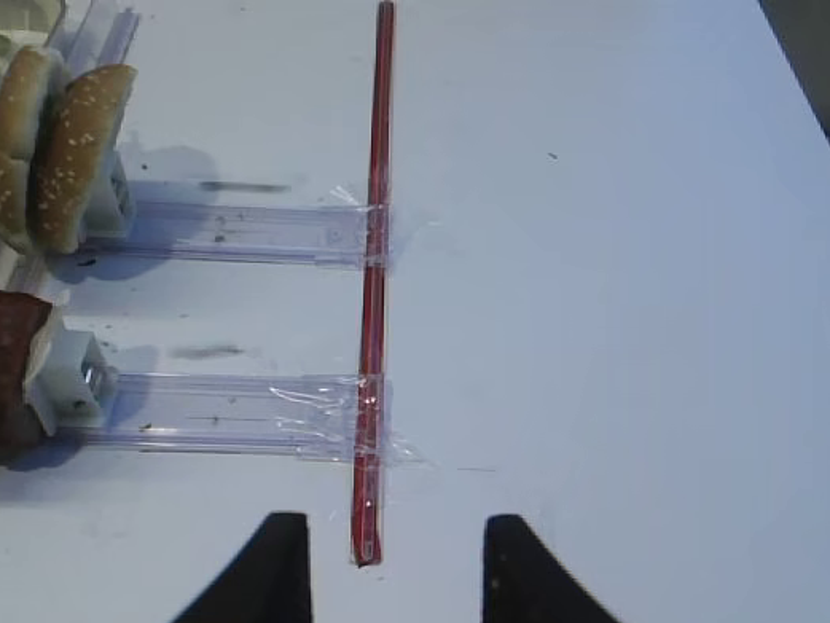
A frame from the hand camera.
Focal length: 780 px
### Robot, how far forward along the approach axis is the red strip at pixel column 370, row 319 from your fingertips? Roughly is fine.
Approx. 25 cm

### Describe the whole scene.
A white surface has a long, thin red strip running down it, with two clear plastic tracks reaching from it towards the left. At the left edge are sesame-seed bun pieces and a brown item, with pale block-shaped holders beside them. Two dark gripper fingers show at the bottom.

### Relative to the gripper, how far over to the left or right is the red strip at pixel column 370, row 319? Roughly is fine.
Left: 1 cm

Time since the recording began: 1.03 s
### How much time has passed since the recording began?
1.03 s have passed since the recording began.

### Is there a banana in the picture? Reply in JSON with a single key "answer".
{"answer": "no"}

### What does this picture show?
It shows a gripper's view of a white surface with sesame buns and a brown item at the left, next to clear plastic tracks and a long red strip.

